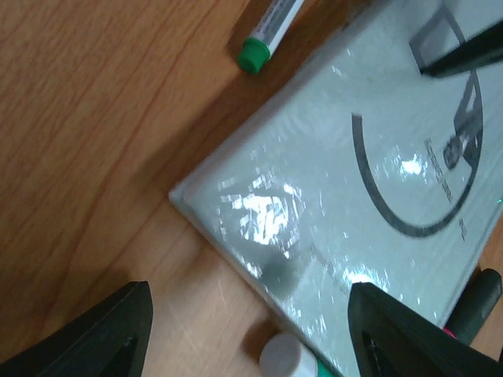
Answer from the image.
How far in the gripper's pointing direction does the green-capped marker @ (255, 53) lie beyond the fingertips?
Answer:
Looks like 4.6 cm.
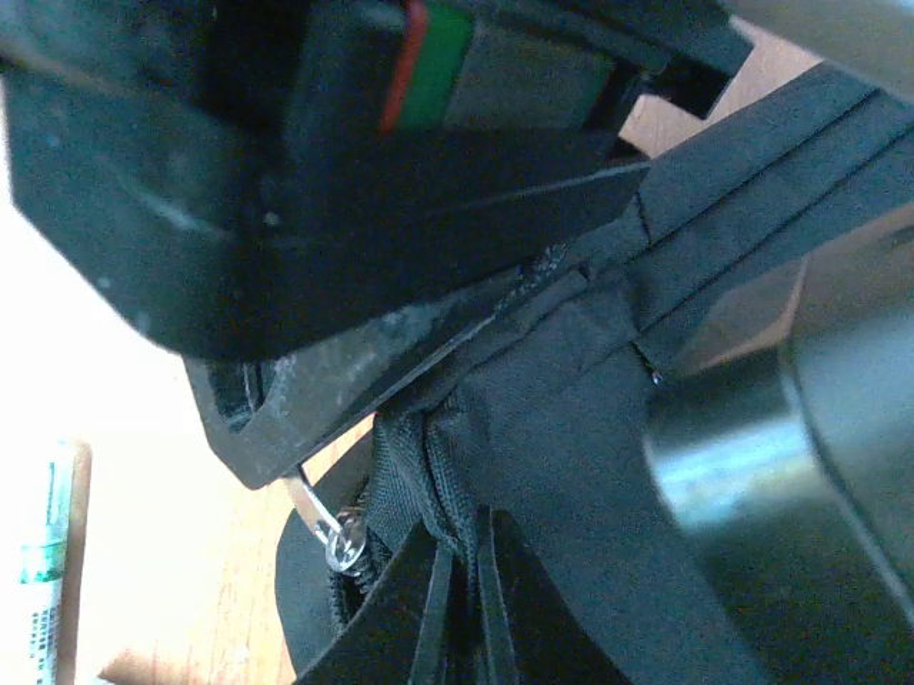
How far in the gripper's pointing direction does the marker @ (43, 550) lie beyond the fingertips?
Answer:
Looks like 5.2 cm.
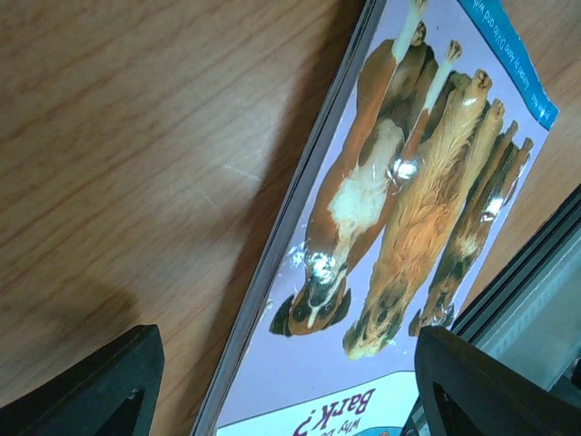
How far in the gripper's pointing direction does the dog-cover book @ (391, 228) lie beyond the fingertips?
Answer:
Looks like 4.9 cm.
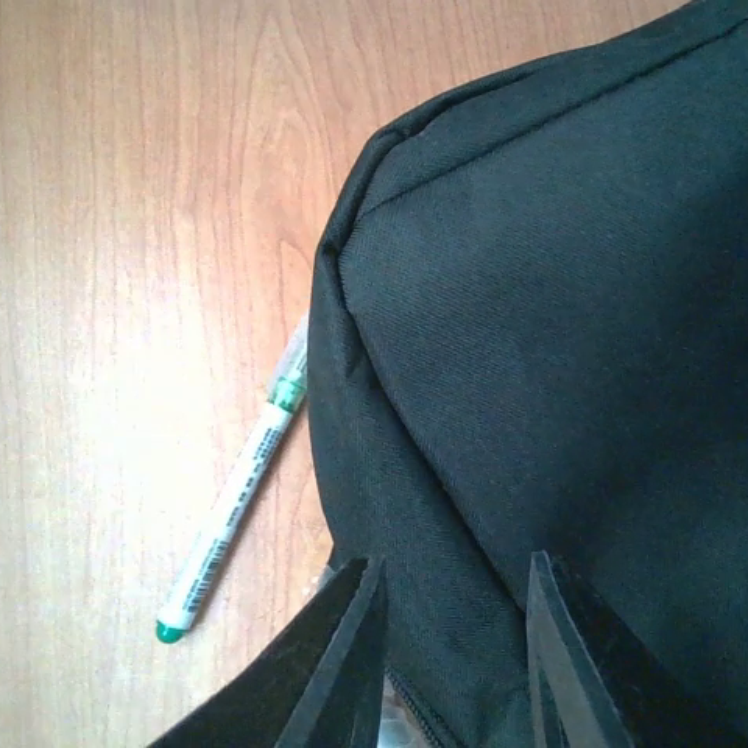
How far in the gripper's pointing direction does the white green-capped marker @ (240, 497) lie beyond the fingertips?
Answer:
Looks like 11.1 cm.
